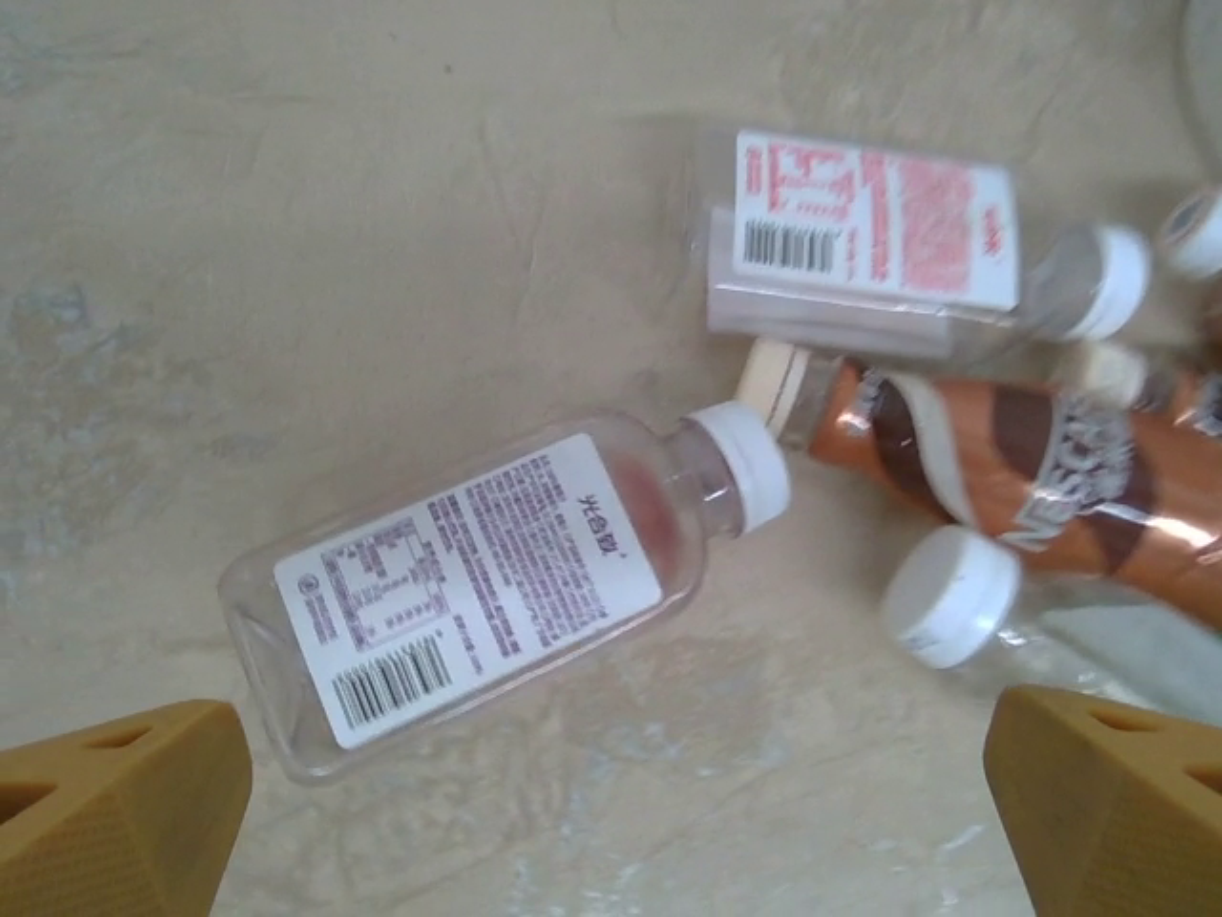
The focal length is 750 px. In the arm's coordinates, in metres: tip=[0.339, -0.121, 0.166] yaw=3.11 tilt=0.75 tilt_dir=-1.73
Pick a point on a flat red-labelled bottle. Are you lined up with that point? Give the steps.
Flat red-labelled bottle: pixel (869, 230)
Going straight down, the gripper lands at: (551, 693)
Offset right in the picture: about 0.094 m
Offset up in the picture: about 0.140 m
Picture right, in the arm's axes = (cos(yaw), sin(yaw)) = (cos(3.11), sin(3.11)) = (-1.000, 0.032)
Picture up, in the arm's axes = (-sin(yaw), cos(yaw)) = (-0.032, -1.000)
Move = offset right * picture right + offset up * picture up = 0.094 * (-1.000, 0.032) + 0.140 * (-0.032, -1.000) = (-0.098, -0.137) m
Target = tip + move = (0.339, -0.121) + (-0.098, -0.137) = (0.241, -0.258) m
Distance to move = sqrt((-0.098)^2 + (-0.137)^2) = 0.168 m
Lined up (within 0.02 m)? 0.168 >= 0.02, so no
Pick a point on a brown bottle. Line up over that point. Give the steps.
Brown bottle: pixel (1012, 469)
Going straight down, the gripper lands at: (551, 693)
Offset right in the picture: about 0.128 m
Offset up in the picture: about 0.063 m
Picture right, in the arm's axes = (cos(yaw), sin(yaw)) = (cos(3.11), sin(3.11)) = (-1.000, 0.032)
Picture up, in the arm's axes = (-sin(yaw), cos(yaw)) = (-0.032, -1.000)
Move = offset right * picture right + offset up * picture up = 0.128 * (-1.000, 0.032) + 0.063 * (-0.032, -1.000) = (-0.130, -0.059) m
Target = tip + move = (0.339, -0.121) + (-0.130, -0.059) = (0.209, -0.180) m
Distance to move = sqrt((-0.130)^2 + (-0.059)^2) = 0.143 m
Lined up to begin with (within 0.02 m)? 0.143 >= 0.02, so no
